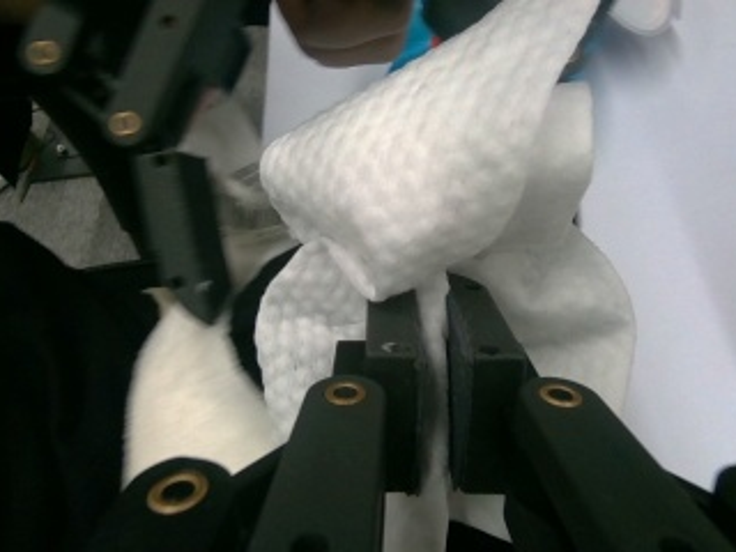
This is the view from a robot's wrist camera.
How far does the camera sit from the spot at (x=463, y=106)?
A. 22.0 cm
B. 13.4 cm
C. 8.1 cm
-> C
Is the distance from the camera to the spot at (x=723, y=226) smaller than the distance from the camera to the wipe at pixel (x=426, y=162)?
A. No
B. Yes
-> A
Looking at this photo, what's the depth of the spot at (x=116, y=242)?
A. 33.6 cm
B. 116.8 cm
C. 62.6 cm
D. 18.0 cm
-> B
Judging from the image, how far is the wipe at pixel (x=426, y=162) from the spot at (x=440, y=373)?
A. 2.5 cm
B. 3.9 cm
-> B
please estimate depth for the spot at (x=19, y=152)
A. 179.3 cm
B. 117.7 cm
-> B
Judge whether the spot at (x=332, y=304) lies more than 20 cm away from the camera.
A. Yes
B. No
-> B
